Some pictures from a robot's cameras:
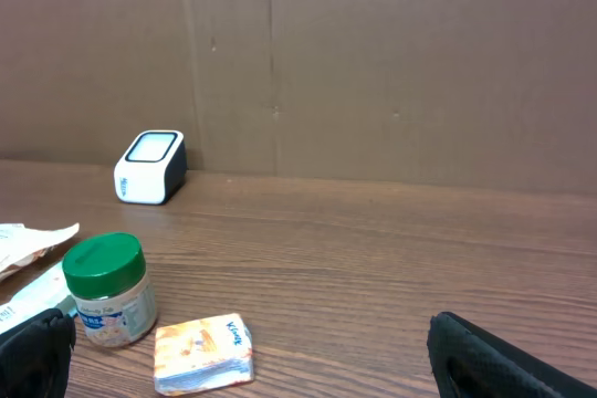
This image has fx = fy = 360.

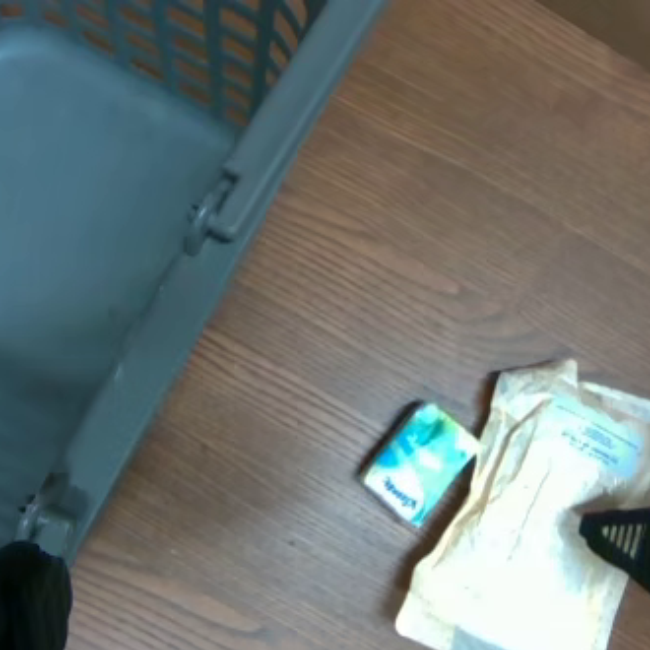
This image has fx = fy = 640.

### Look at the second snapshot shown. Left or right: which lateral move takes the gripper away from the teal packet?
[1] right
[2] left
[2]

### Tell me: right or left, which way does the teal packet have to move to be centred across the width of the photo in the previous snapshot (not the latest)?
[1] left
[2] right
[2]

